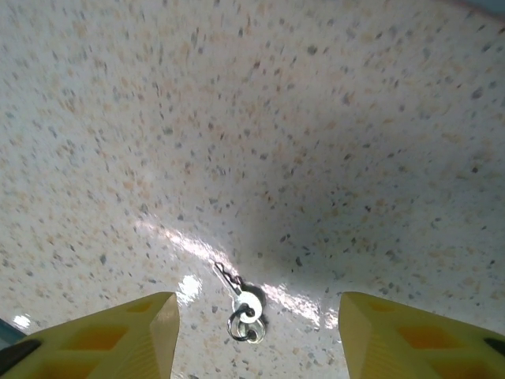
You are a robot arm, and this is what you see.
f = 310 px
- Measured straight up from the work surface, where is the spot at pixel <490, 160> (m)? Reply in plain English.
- Measured up from the work surface, the spot at pixel <490, 160> is at 0.00 metres.
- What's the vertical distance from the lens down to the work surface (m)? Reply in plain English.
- The camera is 0.13 metres above the work surface.
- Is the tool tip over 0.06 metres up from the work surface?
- No
